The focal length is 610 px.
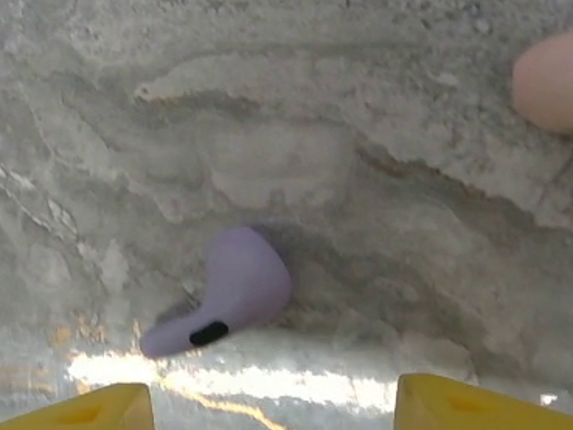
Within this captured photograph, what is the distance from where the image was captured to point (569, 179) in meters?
0.10

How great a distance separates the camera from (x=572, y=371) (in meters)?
0.10

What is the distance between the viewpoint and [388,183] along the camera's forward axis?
100 mm

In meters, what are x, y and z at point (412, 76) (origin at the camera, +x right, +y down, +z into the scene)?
(0.020, -0.022, 0.095)

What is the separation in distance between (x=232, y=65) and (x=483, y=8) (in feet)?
0.13

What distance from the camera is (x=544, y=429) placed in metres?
0.07

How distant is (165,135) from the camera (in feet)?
0.34

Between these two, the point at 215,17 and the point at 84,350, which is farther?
the point at 84,350

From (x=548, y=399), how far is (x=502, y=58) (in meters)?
0.06

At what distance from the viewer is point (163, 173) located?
0.350 feet

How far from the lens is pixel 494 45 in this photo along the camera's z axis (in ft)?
0.30

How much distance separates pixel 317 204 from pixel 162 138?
29 mm

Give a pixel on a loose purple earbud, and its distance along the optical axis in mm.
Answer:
(230, 294), 99 mm

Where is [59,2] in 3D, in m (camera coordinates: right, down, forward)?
(-0.040, -0.037, 0.102)

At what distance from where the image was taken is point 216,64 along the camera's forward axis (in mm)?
100

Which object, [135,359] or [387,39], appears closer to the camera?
[387,39]

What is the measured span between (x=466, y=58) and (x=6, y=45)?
8.0 centimetres
